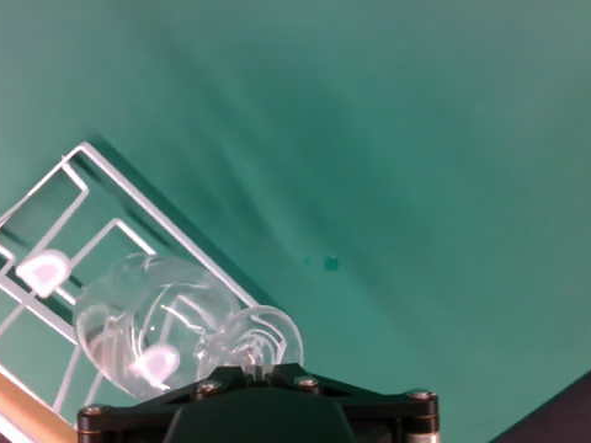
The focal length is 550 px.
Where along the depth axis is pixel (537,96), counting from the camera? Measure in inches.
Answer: roughly 17.1 inches
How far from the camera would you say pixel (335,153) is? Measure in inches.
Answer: roughly 17.1 inches
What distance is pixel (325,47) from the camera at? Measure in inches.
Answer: roughly 16.0 inches
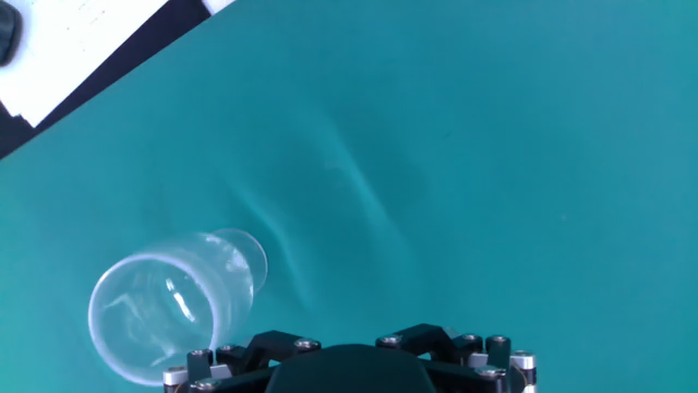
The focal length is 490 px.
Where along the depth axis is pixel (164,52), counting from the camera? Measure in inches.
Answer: roughly 16.2 inches
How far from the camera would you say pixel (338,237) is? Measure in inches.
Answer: roughly 16.3 inches
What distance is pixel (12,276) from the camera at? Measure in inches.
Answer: roughly 17.5 inches
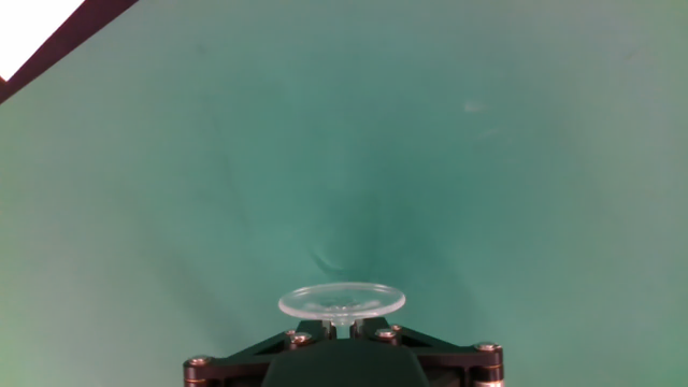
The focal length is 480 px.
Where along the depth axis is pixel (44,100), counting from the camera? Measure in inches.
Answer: roughly 10.5 inches
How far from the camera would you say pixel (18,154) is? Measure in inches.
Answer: roughly 10.6 inches
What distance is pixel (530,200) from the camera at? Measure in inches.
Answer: roughly 11.6 inches
